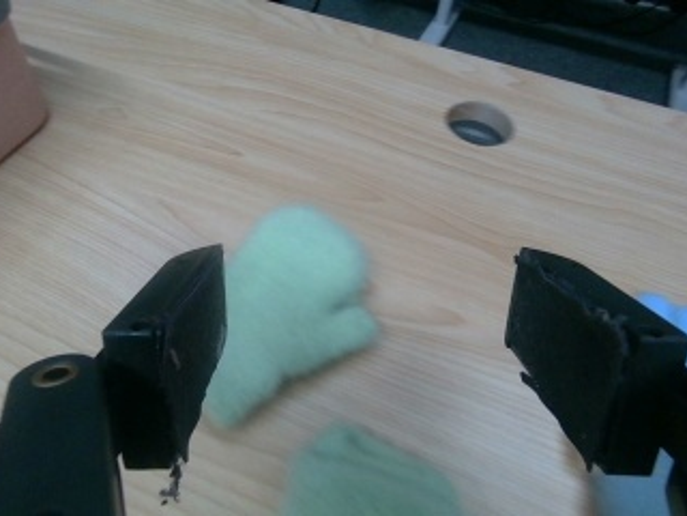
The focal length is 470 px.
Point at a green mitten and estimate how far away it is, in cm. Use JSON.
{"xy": [301, 321], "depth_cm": 22.2}
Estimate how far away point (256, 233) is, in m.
0.250
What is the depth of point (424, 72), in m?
0.377
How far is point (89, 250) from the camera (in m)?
0.264
